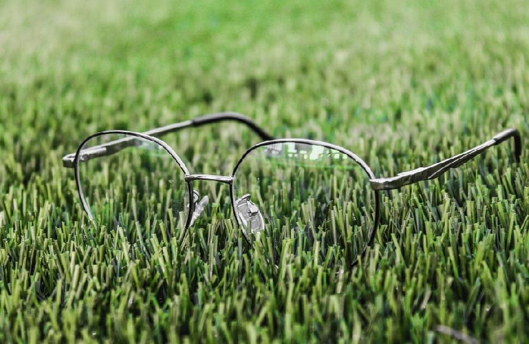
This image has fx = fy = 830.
**What gripper opening do I need for the left eyeglass lens near 131,180 (meters)?**
0.050 meters.

**Longest visible extent of the nose pad near 249,214 (meters)?**
0.014 meters.

**Estimate the actual length of the right eyeglass lens near 305,198. Give it in meters.**
0.055 meters.

**The nose pad near 249,214 — how wide is it in reality (meters)?**
0.008 meters.

